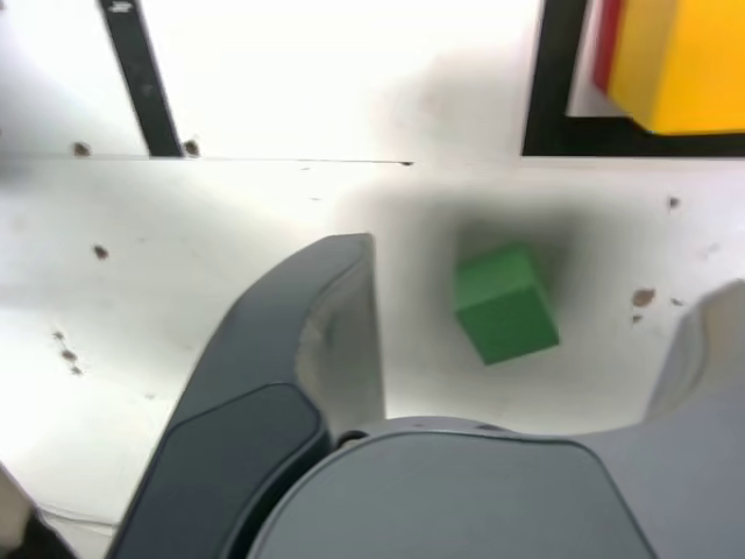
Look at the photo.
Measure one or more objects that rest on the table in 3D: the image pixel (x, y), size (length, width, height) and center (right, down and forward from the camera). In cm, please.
1. green cube: [502, 303], [4.0, 3.9, 4.1], [6.7, 1.0, 23.4] cm

